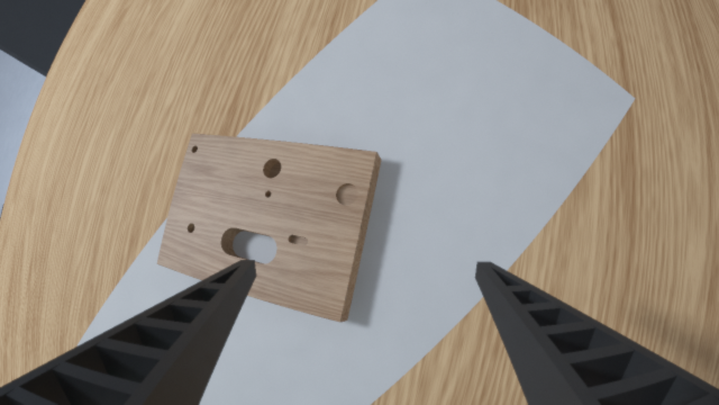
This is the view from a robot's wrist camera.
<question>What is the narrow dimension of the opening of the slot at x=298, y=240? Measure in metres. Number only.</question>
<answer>0.005</answer>
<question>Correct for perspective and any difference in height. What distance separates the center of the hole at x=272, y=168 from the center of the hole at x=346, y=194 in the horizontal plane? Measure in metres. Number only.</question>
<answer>0.056</answer>
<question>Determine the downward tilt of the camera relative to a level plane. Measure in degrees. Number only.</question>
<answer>71</answer>
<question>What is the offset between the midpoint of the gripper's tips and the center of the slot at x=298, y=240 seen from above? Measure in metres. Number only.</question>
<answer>0.068</answer>
